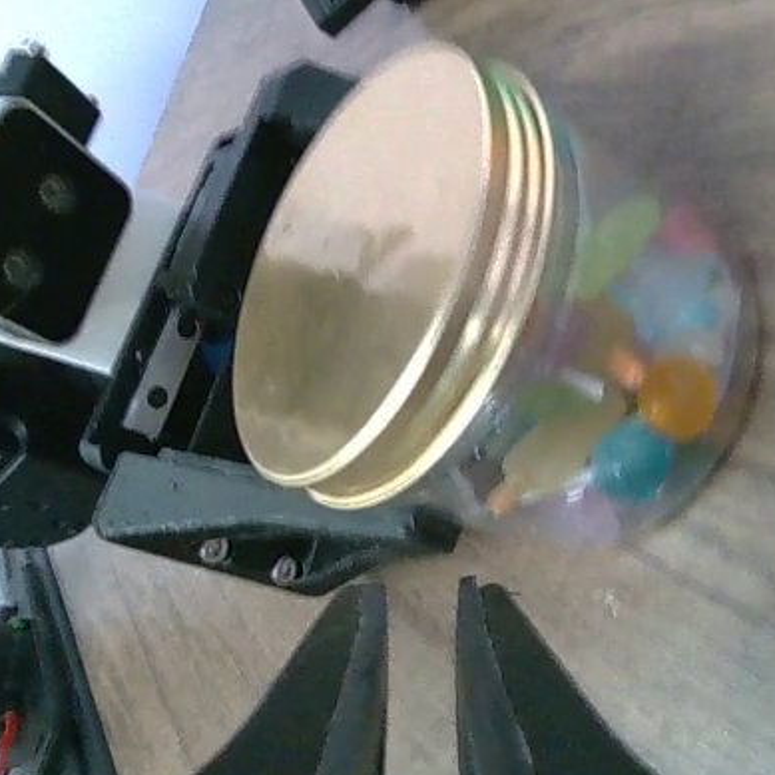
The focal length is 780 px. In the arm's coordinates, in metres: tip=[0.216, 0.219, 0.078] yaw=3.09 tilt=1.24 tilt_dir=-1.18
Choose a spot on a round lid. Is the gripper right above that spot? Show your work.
Round lid: pixel (373, 250)
Going straight down, the gripper lands at: (725, 692)
Offset right in the picture ≈ -0.008 m
Offset up in the picture ≈ 0.065 m
Picture right, in the arm's axes = (cos(yaw), sin(yaw)) = (cos(3.09), sin(3.09)) = (-0.999, 0.052)
Picture up, in the arm's axes = (-sin(yaw), cos(yaw)) = (-0.052, -0.999)
Move = offset right * picture right + offset up * picture up = -0.008 * (-0.999, 0.052) + 0.065 * (-0.052, -0.999) = (0.005, -0.065) m
Target = tip + move = (0.216, 0.219) + (0.005, -0.065) = (0.221, 0.154) m
Distance to move = sqrt(0.005^2 + (-0.065)^2) = 0.065 m
Lined up (within 0.02 m)? 0.065 >= 0.02, so no
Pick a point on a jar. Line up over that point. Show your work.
Jar: pixel (493, 333)
Going straight down, the gripper lands at: (725, 692)
Offset right in the picture ≈ 0.011 m, after correcting for the viewing angle (in raw pixels, the point is left of the landing spot)
Offset up in the picture ≈ 0.041 m
Picture right, in the arm's axes = (cos(yaw), sin(yaw)) = (cos(3.09), sin(3.09)) = (-0.999, 0.052)
Picture up, in the arm's axes = (-sin(yaw), cos(yaw)) = (-0.052, -0.999)
Move = offset right * picture right + offset up * picture up = 0.011 * (-0.999, 0.052) + 0.041 * (-0.052, -0.999) = (-0.013, -0.040) m
Target = tip + move = (0.216, 0.219) + (-0.013, -0.040) = (0.203, 0.179) m
Distance to move = sqrt((-0.013)^2 + (-0.040)^2) = 0.042 m
Lined up before the move (within 0.02 m)? 0.042 >= 0.02, so no
